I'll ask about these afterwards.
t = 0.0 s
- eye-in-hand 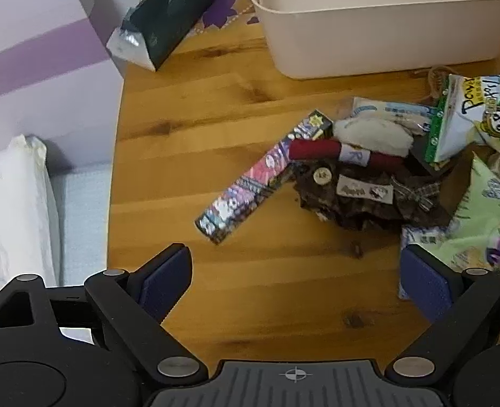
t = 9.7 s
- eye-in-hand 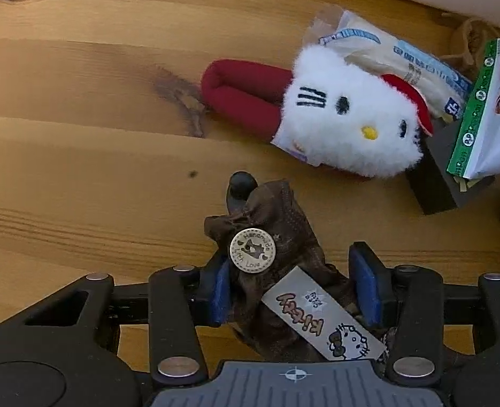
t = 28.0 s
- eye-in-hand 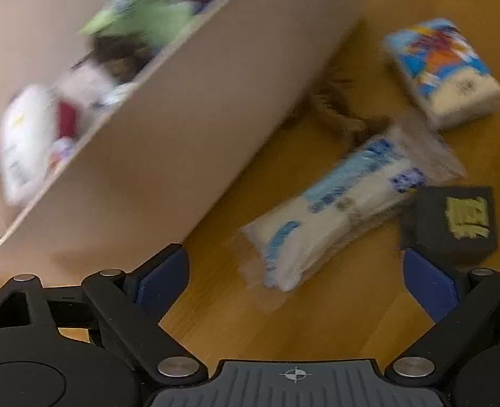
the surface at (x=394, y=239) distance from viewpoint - 20.0 cm
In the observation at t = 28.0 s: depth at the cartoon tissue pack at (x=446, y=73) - 20.0 cm
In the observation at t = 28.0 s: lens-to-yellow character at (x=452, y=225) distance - 16.4 cm
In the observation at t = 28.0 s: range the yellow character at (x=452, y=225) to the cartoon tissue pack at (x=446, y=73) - 9.4 cm
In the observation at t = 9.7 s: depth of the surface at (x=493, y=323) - 7.0 cm
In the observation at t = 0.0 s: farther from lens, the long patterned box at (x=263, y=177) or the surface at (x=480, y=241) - the long patterned box at (x=263, y=177)
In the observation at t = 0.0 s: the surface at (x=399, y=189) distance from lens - 32.8 cm
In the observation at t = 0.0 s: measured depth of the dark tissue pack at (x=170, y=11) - 45.5 cm
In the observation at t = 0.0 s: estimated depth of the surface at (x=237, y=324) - 35.2 cm
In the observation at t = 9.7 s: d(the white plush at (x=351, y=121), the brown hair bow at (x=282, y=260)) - 6.8 cm
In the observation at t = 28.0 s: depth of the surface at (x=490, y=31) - 22.9 cm
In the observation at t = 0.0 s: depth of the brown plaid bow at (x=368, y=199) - 32.5 cm
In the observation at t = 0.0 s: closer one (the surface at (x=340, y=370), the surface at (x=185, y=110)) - the surface at (x=340, y=370)
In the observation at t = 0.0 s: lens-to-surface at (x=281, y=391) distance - 6.0 cm
